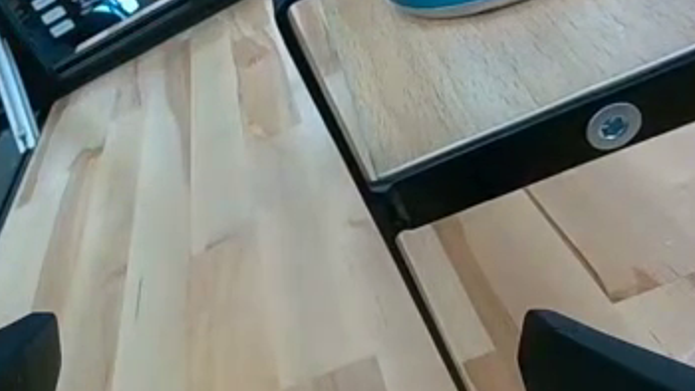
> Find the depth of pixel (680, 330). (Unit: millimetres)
The depth is 239 millimetres.
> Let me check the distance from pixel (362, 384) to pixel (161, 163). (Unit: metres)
It's about 0.294 metres.
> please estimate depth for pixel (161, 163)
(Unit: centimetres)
It's about 49.8 centimetres away.
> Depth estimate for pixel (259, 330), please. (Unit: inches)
That's 12.4 inches.
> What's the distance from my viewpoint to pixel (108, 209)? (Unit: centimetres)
Maybe 47.5 centimetres.
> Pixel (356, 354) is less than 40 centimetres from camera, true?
yes
